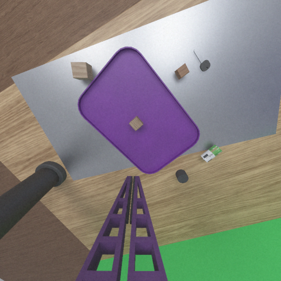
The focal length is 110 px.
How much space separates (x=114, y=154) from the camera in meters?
0.347

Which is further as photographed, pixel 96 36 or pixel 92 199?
pixel 92 199

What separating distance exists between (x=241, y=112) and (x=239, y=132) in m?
0.055

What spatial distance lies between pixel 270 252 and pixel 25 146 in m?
0.852

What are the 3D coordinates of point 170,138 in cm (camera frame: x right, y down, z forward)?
(8.6, -0.5, 32.1)

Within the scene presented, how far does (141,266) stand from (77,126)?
0.617 m

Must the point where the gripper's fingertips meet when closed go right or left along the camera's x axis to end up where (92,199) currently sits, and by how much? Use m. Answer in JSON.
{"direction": "left", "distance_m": 0.173}

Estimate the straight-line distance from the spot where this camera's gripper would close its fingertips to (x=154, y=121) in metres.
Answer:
0.218

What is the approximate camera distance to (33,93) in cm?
29.1

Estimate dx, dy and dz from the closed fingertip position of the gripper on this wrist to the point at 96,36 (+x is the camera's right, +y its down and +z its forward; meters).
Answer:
(-0.089, -0.267, 0.135)

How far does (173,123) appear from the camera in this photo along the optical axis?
30.5 centimetres

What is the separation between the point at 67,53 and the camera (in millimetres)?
259

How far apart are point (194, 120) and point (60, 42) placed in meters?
1.354

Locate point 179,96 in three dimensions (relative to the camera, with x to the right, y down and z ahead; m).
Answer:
(0.100, -0.113, 0.283)

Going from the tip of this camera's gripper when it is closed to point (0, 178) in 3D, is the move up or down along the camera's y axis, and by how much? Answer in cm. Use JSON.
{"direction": "down", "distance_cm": 49.1}

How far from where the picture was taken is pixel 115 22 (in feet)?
0.777

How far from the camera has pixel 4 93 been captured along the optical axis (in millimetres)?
294

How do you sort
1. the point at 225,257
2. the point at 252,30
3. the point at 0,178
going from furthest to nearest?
the point at 0,178
the point at 225,257
the point at 252,30

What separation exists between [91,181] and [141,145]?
8.72 inches

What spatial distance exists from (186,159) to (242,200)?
10.80 inches

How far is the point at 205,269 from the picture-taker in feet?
1.276

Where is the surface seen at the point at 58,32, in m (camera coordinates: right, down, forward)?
(-0.709, -0.929, 0.958)

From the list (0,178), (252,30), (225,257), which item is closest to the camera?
(252,30)

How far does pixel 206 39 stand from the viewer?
0.797 feet

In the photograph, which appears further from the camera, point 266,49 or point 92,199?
point 92,199

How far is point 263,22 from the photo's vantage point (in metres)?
0.230

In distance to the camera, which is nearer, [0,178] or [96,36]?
[96,36]
